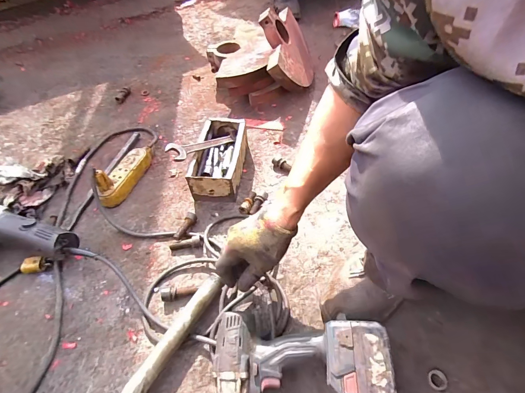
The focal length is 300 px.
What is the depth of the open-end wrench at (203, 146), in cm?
70.2
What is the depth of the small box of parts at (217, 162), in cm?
73.2
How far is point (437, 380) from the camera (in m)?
0.440
